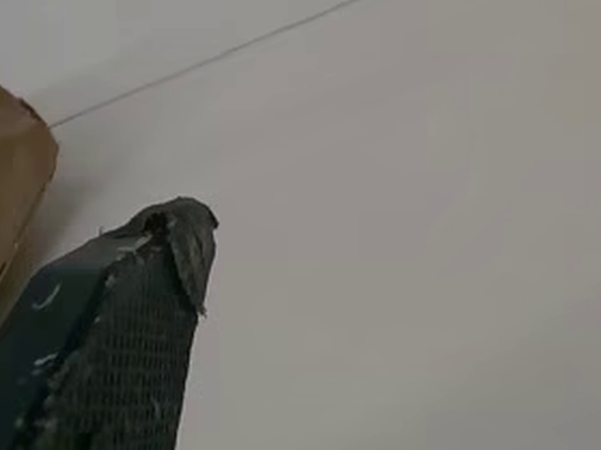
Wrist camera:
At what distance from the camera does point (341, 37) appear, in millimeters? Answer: 279 millimeters
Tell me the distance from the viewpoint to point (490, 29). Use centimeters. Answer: 25.7 centimeters
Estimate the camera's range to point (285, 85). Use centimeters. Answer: 26.8 centimeters
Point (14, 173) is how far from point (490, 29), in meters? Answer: 0.143 meters
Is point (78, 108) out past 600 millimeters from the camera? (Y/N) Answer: N
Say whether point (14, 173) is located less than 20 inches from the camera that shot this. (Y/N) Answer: Y
